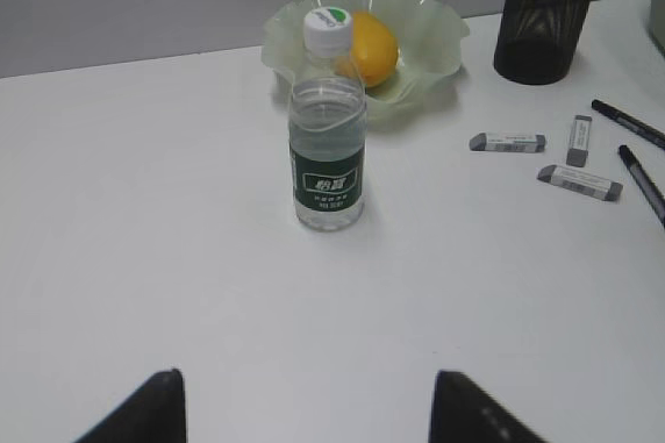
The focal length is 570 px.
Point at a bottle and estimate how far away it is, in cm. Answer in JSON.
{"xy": [328, 119], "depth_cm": 40.5}
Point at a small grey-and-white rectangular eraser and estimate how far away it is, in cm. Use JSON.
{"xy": [487, 140], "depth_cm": 53.1}
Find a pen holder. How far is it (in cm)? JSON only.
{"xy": [540, 29], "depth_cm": 56.5}
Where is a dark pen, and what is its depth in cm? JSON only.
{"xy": [653, 194], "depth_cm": 47.7}
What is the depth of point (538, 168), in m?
0.516
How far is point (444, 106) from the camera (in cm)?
58.7
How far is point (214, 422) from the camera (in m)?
0.374
